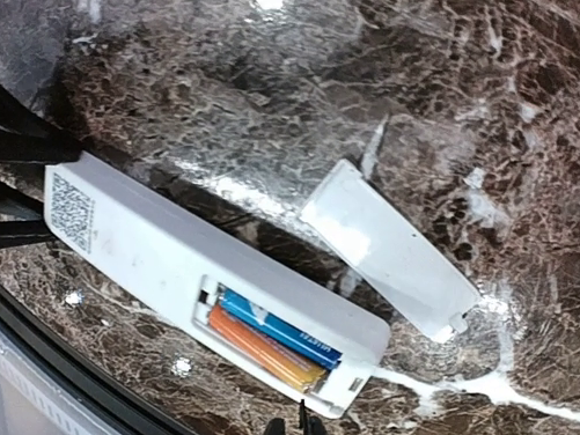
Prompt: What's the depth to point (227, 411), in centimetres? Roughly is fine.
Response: 17 cm

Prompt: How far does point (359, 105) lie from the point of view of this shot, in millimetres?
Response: 111 mm

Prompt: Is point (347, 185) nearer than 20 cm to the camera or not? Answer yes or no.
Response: yes

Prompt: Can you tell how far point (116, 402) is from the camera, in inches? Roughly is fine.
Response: 8 in

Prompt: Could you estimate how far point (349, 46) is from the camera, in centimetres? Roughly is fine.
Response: 11 cm

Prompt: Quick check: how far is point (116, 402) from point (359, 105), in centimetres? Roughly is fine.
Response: 22 cm

